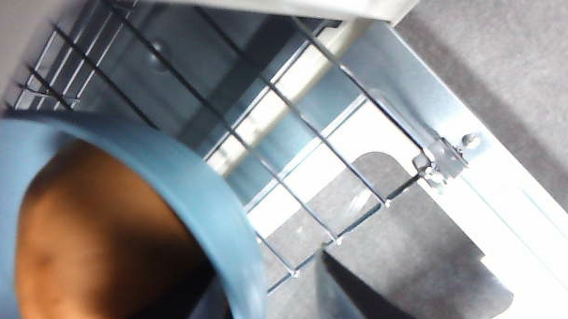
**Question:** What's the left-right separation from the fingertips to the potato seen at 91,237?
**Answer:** left 1.9 inches

